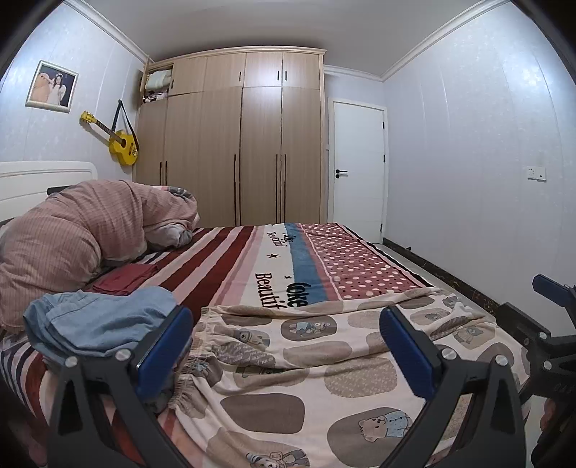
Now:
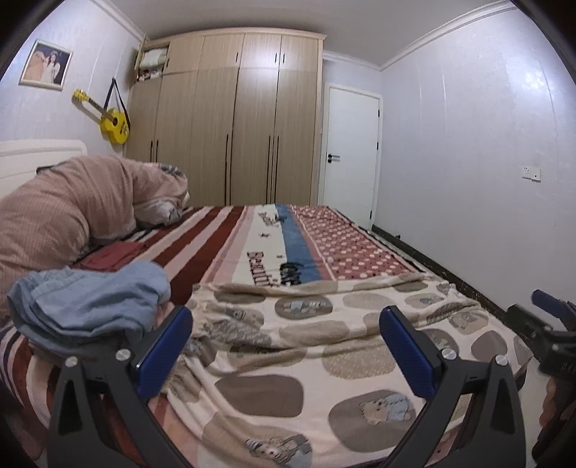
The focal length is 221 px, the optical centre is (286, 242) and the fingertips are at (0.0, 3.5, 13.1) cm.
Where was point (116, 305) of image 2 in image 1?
[127, 329]
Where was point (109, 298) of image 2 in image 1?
[121, 323]
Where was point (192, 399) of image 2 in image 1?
[199, 415]
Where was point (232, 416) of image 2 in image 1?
[235, 432]
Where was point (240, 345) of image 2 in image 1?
[246, 366]
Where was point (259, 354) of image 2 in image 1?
[264, 374]
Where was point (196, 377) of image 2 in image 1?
[203, 396]
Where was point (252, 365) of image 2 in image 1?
[256, 385]
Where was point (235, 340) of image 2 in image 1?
[240, 361]
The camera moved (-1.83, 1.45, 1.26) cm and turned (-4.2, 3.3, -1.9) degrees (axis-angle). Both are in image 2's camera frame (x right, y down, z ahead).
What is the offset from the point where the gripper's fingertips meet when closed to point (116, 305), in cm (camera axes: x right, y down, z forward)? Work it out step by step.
Match in image 1: (127, 329)
Lens distortion: too large to triangulate
Depth ≈ 19.2 cm
Right of the camera ≈ -19.8 cm
Down from the camera ≈ 7.3 cm
Offset = (right, down, depth) - fingertips = (-19.8, 7.3, 19.2) - (0.0, 3.5, 13.1) = (-19.8, 3.8, 6.1) cm
Between the fingers? no
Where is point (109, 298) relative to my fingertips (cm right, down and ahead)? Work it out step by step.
Match in image 1: (121, 323)
Lens distortion: too large to triangulate
Depth ≈ 19.5 cm
Right of the camera ≈ -21.2 cm
Down from the camera ≈ 6.8 cm
Offset = (right, down, depth) - fingertips = (-21.2, 6.8, 19.5) - (0.0, 3.5, 13.1) = (-21.2, 3.3, 6.4) cm
Between the fingers? no
